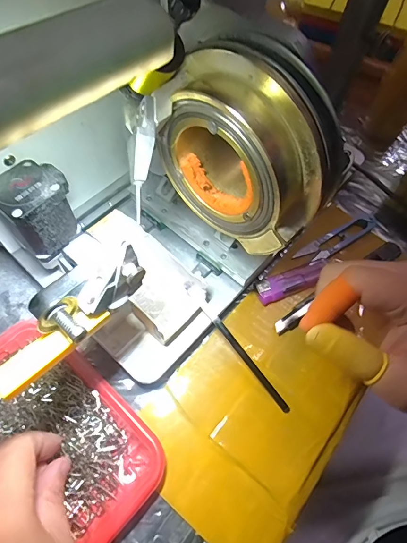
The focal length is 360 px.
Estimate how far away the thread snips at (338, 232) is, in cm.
37.0
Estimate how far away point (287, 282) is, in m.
0.33
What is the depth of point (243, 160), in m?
0.19
